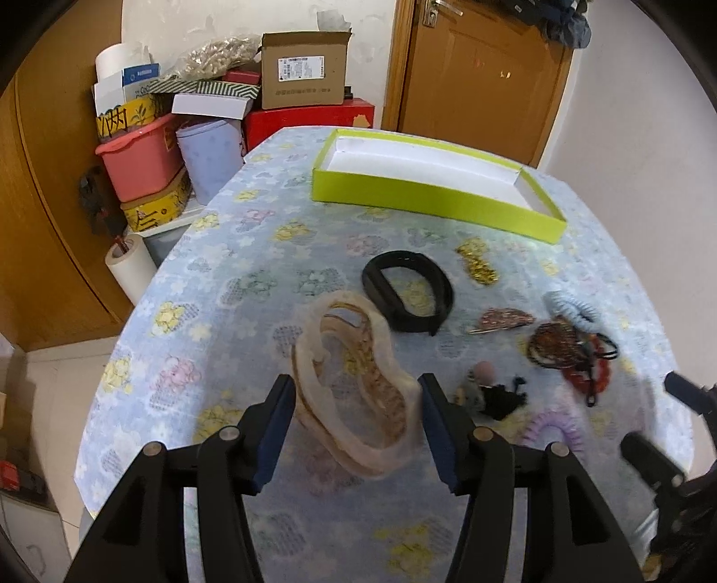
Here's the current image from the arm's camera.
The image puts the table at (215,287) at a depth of 7in.
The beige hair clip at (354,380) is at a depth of 6in.
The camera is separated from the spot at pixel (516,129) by 37in.
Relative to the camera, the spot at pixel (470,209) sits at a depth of 9in.
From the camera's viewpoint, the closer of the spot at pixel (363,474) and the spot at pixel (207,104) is the spot at pixel (363,474).
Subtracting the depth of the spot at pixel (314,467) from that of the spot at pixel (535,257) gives 5in.
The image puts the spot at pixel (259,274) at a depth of 7in.
